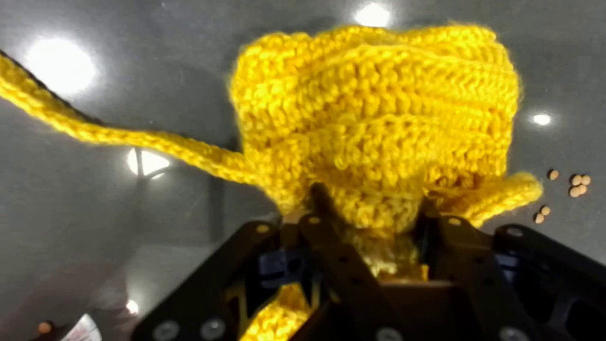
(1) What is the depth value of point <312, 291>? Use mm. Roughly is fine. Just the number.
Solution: 109
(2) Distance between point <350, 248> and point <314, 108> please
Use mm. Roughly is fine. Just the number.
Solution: 57
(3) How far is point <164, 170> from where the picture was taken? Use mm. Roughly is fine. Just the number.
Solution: 160
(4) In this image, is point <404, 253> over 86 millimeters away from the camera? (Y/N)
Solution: Y
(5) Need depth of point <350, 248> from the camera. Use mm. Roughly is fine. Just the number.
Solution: 102
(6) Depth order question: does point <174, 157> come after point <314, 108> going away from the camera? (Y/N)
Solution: Y
